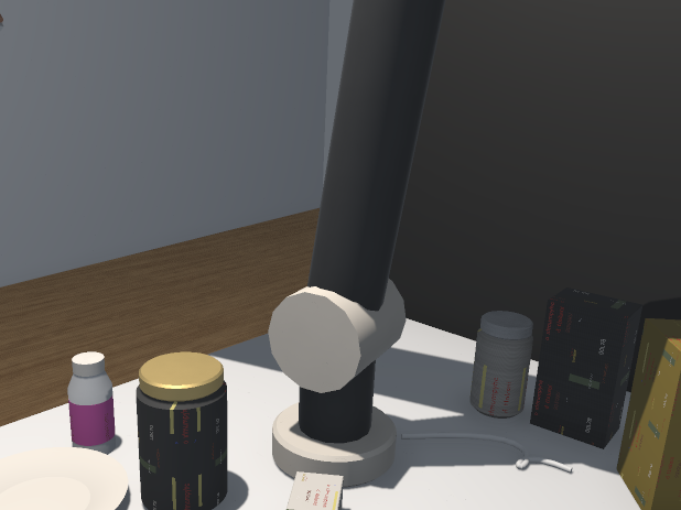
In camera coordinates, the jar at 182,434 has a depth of 58.0 centimetres.
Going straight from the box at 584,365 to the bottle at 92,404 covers 51.5 centimetres.
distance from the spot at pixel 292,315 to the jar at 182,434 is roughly 14.4 centimetres
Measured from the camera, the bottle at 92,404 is 67.9 centimetres away.
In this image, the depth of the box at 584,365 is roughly 74.9 centimetres.
